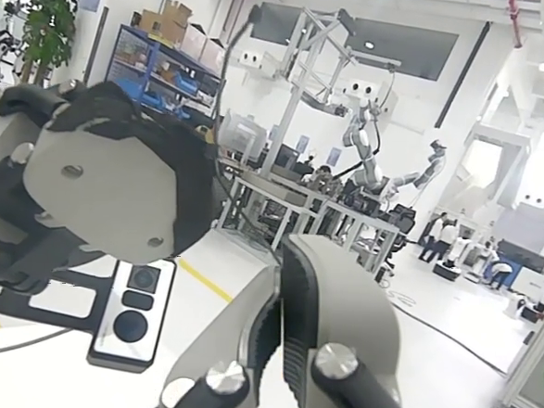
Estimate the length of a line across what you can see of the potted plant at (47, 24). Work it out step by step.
True size ≈ 54.0 cm
Opposite edges: (25, 23), (75, 26)
Size in the image = sqrt((75 - 25)^2 + (26 - 23)^2) = 50 px
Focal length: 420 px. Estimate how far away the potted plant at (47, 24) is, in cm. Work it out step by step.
Distance from the camera = focal length * true size / size in the image = 420 * 54.0 / 50 = 453.6 cm
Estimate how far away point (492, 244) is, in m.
6.535
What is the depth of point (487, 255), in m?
6.494
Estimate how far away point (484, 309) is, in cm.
584.0
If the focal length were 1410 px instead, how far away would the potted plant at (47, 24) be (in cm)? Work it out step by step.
Distance from the camera = focal length * true size / size in the image = 1410 * 54.0 / 50 = 1522.8 cm
